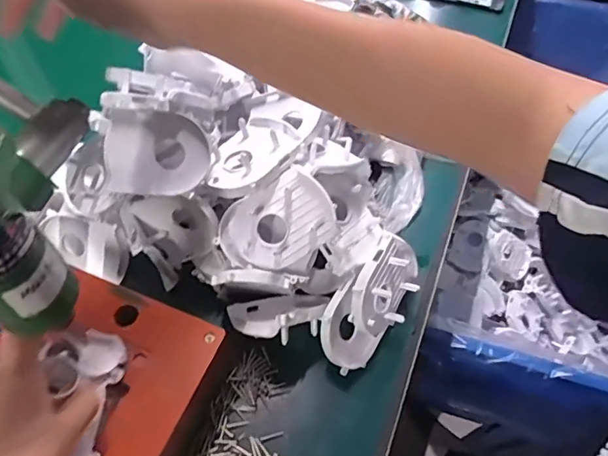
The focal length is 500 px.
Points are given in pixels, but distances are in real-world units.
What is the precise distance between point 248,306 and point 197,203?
0.102 meters

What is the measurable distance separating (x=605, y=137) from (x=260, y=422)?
31.3cm

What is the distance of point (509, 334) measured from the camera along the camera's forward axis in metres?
0.713

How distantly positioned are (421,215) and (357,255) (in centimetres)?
12.4

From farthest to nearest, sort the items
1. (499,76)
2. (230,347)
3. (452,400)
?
(452,400) → (230,347) → (499,76)

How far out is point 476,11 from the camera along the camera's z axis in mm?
727

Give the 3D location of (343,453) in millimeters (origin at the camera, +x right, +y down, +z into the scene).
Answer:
(32, 181, 398)

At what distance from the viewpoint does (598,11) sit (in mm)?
954

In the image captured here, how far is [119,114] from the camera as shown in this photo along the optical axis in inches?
14.84

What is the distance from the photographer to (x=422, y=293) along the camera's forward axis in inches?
18.03

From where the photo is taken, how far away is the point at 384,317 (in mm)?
423

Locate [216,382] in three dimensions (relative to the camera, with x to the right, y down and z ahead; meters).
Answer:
(-0.073, 0.129, 0.412)

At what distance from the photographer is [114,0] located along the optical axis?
24.3cm

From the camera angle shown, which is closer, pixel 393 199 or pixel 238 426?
pixel 238 426

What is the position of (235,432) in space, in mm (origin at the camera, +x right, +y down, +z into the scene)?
(-55, 162, 393)

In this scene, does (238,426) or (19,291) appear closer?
(19,291)

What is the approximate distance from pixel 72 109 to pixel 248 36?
0.349 ft

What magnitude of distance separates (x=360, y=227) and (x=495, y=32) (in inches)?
18.50

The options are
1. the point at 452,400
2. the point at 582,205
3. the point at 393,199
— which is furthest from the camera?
the point at 452,400

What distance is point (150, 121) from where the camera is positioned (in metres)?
0.381

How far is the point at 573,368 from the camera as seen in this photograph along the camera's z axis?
579 mm

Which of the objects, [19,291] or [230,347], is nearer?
[19,291]

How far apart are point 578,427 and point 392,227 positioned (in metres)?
0.364
